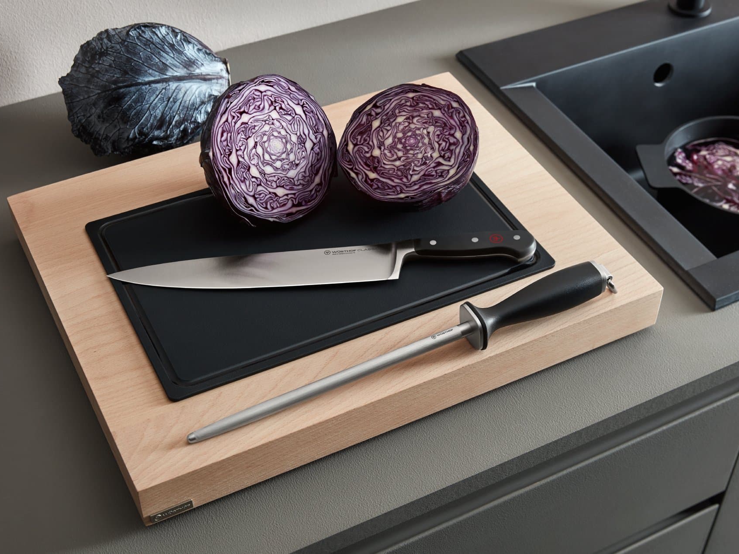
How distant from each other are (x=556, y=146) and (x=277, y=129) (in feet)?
1.18

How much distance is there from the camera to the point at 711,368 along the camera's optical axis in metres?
0.75

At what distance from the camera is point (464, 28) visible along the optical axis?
121cm

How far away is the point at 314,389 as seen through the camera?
0.67m

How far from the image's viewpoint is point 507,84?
41.7 inches

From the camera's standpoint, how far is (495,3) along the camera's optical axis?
49.6 inches

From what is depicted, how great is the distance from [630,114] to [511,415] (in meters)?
0.63

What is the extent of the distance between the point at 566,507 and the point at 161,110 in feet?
2.01

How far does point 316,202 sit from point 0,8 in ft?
1.71

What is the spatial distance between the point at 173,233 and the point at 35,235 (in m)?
0.14

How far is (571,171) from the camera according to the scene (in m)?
0.95

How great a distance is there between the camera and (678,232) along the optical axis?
86 centimetres

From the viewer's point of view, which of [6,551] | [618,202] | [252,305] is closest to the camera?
[6,551]

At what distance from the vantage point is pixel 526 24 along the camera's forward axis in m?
1.21

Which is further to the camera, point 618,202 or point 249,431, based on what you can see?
point 618,202

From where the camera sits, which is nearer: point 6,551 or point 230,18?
point 6,551

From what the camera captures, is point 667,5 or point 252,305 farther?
point 667,5

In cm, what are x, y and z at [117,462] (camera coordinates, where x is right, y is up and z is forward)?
(-21, -16, 69)

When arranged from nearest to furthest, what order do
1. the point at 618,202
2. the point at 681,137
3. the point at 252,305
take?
the point at 252,305
the point at 618,202
the point at 681,137

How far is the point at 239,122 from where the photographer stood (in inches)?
30.2

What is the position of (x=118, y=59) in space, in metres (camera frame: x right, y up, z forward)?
(-0.28, 0.24, 0.89)

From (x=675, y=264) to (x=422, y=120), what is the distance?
0.30 metres

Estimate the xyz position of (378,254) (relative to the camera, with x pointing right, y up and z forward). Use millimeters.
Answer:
(9, 21, 789)
